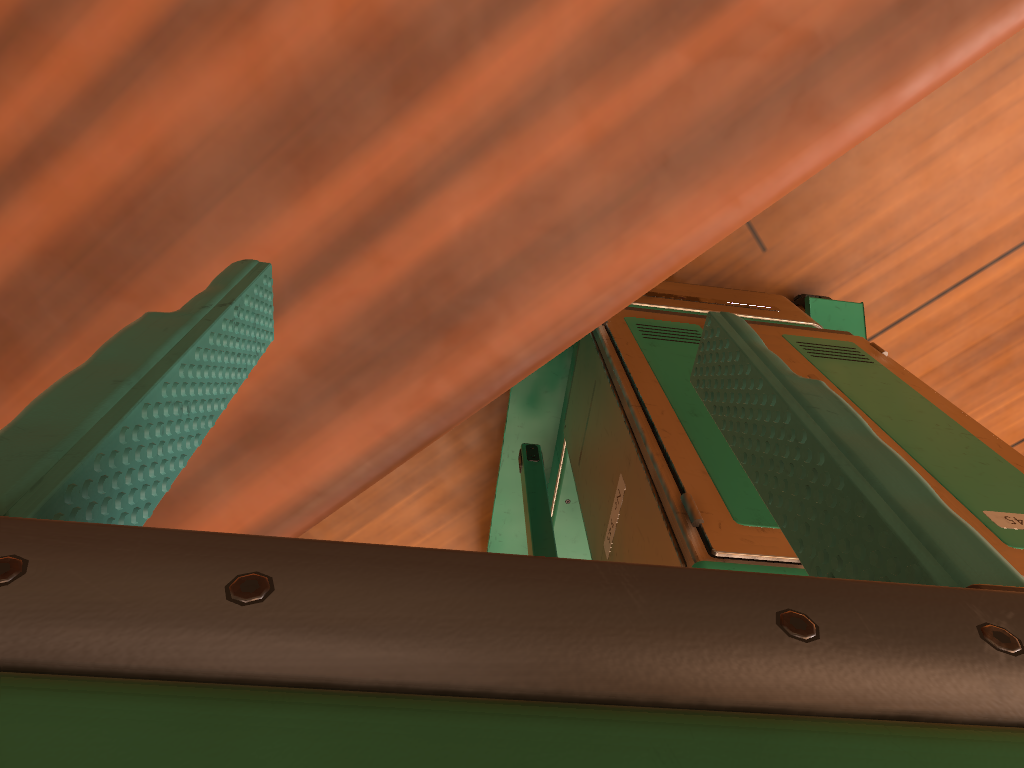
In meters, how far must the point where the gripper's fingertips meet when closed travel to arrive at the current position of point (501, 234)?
0.113

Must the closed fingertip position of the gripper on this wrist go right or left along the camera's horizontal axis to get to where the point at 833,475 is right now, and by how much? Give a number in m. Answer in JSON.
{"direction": "right", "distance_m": 0.069}

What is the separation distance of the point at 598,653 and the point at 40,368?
35.2cm

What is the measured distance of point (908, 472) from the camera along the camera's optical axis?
13.2 centimetres

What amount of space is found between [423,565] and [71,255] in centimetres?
30.5

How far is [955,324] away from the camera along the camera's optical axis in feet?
4.000

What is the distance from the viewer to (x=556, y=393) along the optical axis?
1.085 m

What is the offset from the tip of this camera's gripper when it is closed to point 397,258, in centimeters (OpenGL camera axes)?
(-4.6, 3.9, -10.5)

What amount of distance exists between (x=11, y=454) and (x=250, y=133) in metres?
0.220

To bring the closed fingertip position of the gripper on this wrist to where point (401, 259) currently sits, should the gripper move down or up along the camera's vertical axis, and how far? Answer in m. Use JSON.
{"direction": "up", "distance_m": 0.039}

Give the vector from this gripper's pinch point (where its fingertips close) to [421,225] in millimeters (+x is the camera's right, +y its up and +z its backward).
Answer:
(-34, 53, -98)

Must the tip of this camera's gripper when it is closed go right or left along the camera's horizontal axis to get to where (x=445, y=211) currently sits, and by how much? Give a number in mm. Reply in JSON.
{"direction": "left", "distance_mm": 23}

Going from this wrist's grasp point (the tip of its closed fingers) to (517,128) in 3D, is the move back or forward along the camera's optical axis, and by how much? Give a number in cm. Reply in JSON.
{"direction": "forward", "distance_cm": 8.2}

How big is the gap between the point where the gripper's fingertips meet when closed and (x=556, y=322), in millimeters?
125

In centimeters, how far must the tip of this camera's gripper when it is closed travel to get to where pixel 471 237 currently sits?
11.3

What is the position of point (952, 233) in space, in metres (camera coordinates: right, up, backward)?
(0.735, 0.251, -1.145)

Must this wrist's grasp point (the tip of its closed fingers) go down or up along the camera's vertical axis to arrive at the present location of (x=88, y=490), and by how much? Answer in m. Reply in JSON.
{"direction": "down", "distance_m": 0.034}

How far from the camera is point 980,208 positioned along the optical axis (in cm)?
112.8

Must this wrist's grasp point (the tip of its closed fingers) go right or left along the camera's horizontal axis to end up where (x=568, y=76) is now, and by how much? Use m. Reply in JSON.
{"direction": "right", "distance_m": 0.029}

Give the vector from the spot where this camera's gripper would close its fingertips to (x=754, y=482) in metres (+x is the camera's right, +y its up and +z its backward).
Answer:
(0.065, -0.042, 0.041)
